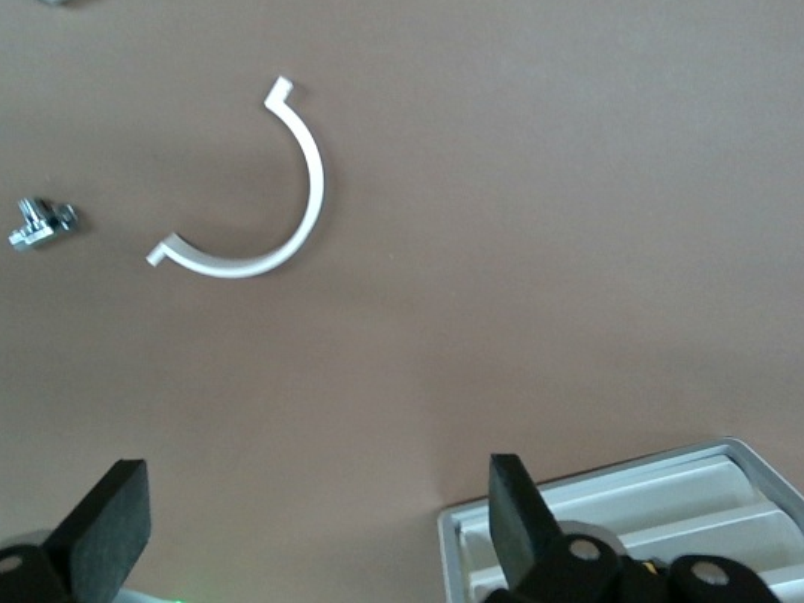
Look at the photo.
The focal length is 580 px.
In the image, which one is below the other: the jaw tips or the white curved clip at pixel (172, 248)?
the jaw tips
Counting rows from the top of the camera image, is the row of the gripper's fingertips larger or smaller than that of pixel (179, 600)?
smaller
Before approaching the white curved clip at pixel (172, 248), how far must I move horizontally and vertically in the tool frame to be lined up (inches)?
left: 5.8 in / up: 1.4 in
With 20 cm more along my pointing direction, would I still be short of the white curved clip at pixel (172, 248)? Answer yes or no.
yes
